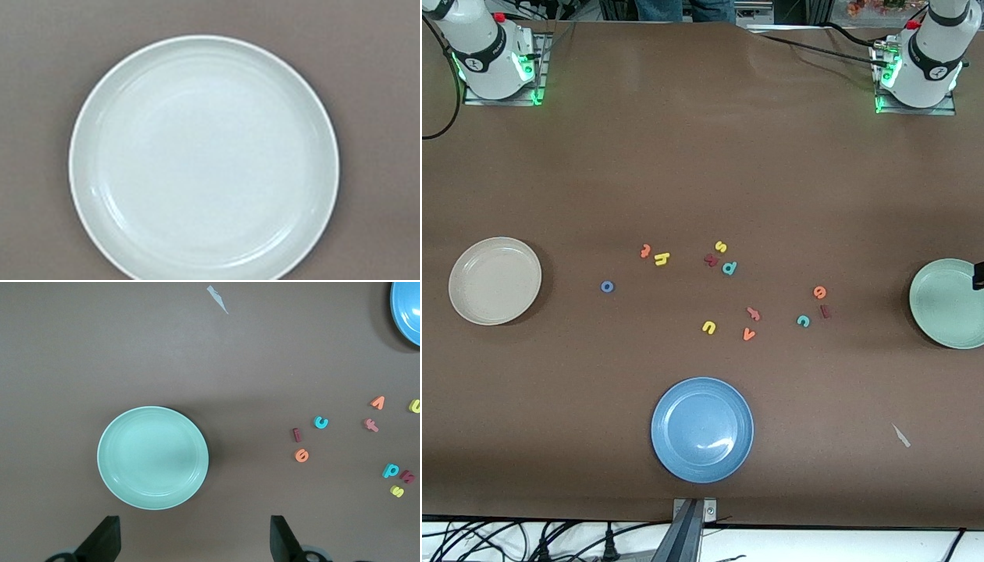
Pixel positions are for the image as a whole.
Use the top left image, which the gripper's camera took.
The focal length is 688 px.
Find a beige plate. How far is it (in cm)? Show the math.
Pixel: (204, 169)
Opposite edges: (68, 167), (339, 167)
Apparent span = 339 - 68 = 271 px
Physical span ≈ 20.1 cm
Depth = focal length · physical span / apparent span = 688 · 20.1 / 271 = 51.0 cm
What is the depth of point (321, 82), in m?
0.520
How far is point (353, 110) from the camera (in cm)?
52.4
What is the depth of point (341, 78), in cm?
51.9
